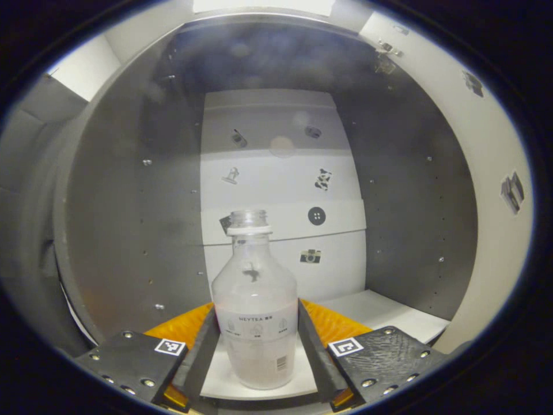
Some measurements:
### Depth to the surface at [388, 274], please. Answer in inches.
Roughly 6.3 in.

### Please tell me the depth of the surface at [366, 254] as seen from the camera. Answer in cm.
It's roughly 19.9 cm from the lens.

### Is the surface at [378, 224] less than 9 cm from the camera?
no

